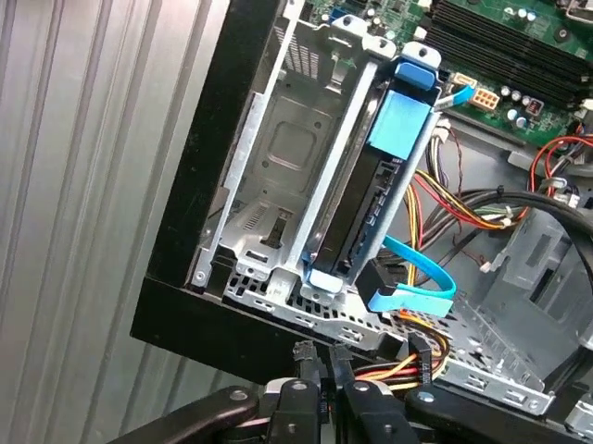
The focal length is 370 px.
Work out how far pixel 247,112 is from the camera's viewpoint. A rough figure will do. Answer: 16 cm or so.
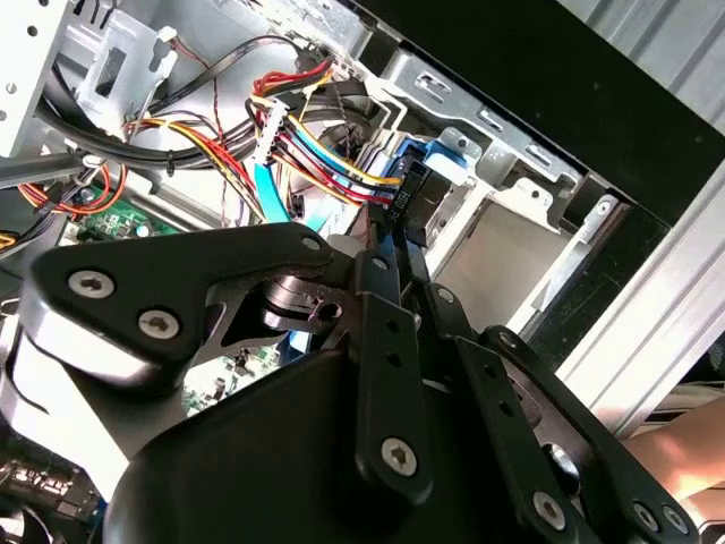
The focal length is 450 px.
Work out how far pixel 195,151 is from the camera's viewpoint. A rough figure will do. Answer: 27 cm or so.
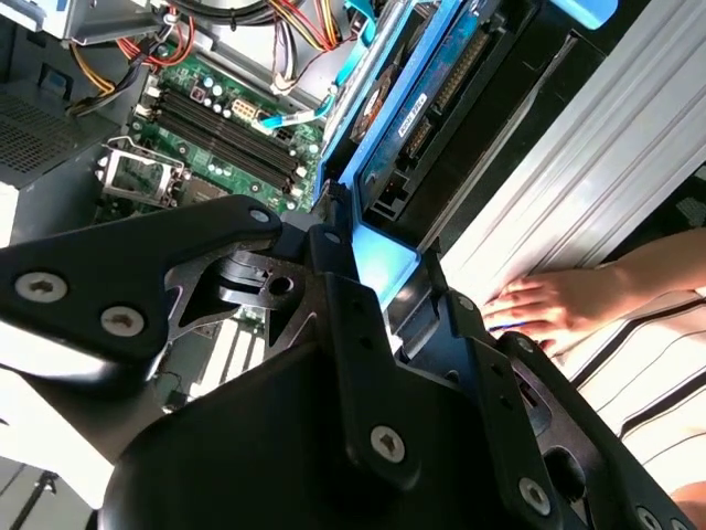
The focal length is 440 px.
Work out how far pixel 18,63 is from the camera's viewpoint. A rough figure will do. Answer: 38 cm or so.
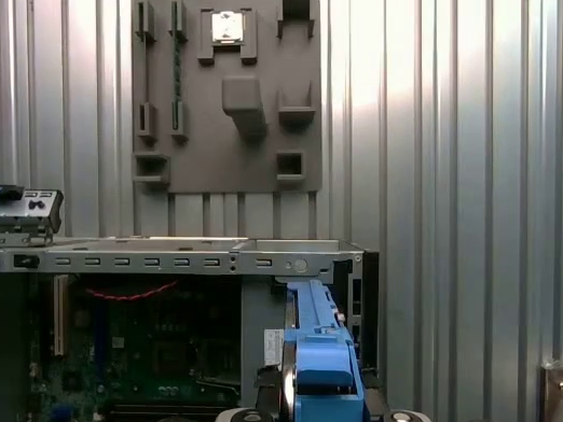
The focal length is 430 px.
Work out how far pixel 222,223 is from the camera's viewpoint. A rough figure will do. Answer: 48 cm or so.
